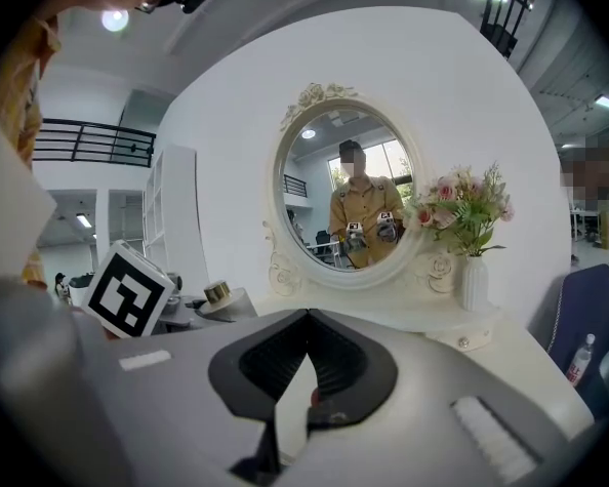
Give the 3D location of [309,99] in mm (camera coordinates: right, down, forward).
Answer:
(13, -486, 404)

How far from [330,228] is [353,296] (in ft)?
0.760

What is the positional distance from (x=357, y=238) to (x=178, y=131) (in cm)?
210.0

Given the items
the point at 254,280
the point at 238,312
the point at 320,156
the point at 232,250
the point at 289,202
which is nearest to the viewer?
the point at 238,312

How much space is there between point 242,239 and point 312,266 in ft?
1.220

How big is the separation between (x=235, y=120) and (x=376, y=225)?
88.0cm

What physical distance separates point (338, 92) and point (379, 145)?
222mm

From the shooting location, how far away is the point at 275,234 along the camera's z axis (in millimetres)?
572

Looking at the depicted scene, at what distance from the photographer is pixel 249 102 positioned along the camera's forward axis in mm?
589

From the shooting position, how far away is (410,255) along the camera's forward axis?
1.168 feet

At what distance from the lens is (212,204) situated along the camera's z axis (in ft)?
2.710

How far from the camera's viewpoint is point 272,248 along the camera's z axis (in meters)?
0.595

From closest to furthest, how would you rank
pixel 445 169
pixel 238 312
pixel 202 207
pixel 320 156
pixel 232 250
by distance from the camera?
1. pixel 238 312
2. pixel 445 169
3. pixel 320 156
4. pixel 232 250
5. pixel 202 207

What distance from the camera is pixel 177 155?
821 millimetres

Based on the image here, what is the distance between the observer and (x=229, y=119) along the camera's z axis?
0.687 metres

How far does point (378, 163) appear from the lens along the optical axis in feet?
1.276

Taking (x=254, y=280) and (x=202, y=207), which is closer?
(x=254, y=280)

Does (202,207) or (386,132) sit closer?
(386,132)

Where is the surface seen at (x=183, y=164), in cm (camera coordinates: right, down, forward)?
(-87.2, -55.0, 86.1)

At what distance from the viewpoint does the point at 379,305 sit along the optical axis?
1.368 feet

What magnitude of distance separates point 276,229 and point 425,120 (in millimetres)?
595

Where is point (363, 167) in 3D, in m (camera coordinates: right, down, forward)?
(0.178, -0.228, 0.416)

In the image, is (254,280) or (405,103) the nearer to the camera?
(405,103)
